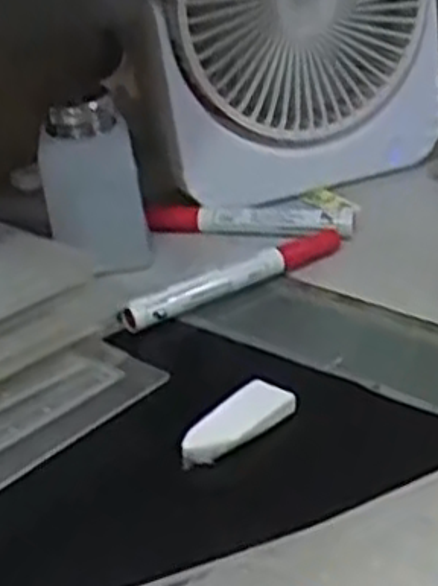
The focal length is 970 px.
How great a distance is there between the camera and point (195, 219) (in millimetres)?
620

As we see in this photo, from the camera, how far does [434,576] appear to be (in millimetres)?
324

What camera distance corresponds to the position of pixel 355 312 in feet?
1.712

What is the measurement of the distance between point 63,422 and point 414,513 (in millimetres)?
175

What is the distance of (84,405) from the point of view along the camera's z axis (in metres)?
0.460

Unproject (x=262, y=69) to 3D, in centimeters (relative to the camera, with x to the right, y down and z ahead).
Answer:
(2.9, -14.1, 62.7)

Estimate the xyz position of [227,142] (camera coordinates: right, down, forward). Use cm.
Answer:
(0.6, -9.5, 62.8)

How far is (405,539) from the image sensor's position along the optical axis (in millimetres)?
342

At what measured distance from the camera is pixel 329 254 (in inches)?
22.69

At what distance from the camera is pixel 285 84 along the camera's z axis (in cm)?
63.0

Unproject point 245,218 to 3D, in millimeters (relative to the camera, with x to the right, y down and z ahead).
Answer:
(17, -46, 611)

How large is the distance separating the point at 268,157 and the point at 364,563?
0.359 meters

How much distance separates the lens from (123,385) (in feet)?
1.546

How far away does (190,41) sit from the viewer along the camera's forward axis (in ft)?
1.965
